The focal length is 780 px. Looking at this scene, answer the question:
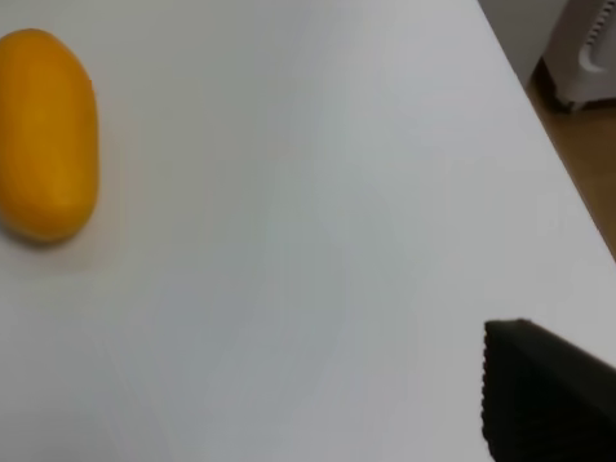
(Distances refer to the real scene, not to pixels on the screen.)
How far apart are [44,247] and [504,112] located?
25.8 centimetres

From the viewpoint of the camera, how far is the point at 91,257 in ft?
1.233

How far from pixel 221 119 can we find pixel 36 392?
0.177m

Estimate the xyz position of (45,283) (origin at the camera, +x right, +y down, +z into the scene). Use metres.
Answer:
(-0.125, 0.025, 0.366)

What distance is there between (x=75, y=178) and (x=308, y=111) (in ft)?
0.450

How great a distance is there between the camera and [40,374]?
1.118 ft

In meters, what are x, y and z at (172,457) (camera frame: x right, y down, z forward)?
(-0.057, 0.095, 0.324)

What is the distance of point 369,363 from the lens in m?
0.353

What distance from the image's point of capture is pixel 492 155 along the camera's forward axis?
16.69 inches

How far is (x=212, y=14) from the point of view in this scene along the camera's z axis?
0.475 meters

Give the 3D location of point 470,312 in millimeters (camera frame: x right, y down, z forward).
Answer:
(76, 38, 370)

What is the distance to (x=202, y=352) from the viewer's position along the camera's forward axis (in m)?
0.351

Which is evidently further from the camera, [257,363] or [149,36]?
[149,36]

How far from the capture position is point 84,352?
13.69 inches

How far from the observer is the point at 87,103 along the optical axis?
0.396 metres

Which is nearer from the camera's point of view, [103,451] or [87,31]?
[103,451]

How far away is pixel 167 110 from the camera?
1.413 ft

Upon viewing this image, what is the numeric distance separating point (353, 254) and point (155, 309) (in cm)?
10.0

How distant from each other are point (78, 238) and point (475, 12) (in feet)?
0.910

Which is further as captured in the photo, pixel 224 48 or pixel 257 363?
pixel 224 48
